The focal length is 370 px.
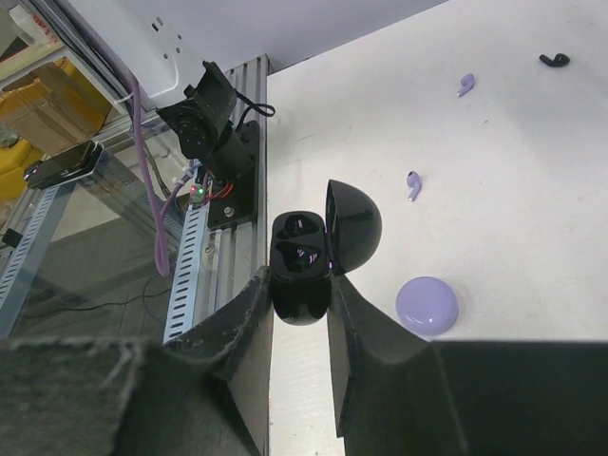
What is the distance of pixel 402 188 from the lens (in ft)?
1.321

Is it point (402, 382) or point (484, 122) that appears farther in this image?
point (484, 122)

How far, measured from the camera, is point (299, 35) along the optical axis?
689mm

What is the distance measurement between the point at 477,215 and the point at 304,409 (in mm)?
238

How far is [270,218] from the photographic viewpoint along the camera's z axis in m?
0.452

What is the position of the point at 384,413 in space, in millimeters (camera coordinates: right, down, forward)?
(12, 28, 56)

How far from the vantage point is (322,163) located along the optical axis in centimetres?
47.2

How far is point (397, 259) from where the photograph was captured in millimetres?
356

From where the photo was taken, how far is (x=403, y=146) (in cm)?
43.7

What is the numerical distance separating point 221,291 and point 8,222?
0.569m

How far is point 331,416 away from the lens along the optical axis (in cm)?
30.0

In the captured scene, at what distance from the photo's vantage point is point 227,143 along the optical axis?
465mm

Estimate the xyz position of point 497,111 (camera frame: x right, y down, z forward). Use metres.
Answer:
(0.216, -0.134, 0.413)

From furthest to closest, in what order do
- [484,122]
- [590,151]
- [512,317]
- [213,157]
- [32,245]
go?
[32,245] → [213,157] → [484,122] → [590,151] → [512,317]

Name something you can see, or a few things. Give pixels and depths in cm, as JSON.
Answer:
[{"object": "black charging case", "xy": [302, 270], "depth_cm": 12.6}, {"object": "black earbud", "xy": [555, 60], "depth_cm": 41.8}]

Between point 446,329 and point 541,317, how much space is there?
7.0 cm

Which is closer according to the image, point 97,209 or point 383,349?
point 383,349

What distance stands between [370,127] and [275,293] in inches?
15.50
